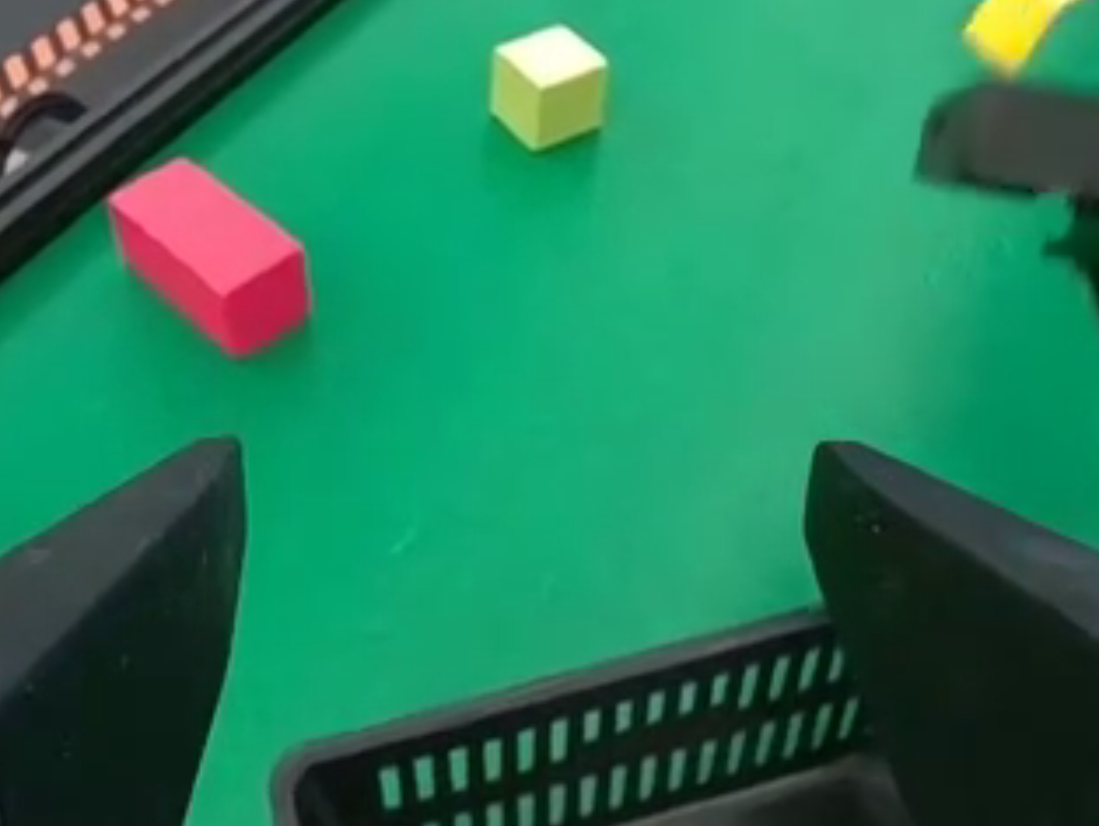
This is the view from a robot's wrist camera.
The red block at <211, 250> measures 4.0 centimeters across.
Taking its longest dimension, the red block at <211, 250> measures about 6.9 centimeters.
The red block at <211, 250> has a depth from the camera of 34.2 centimeters.
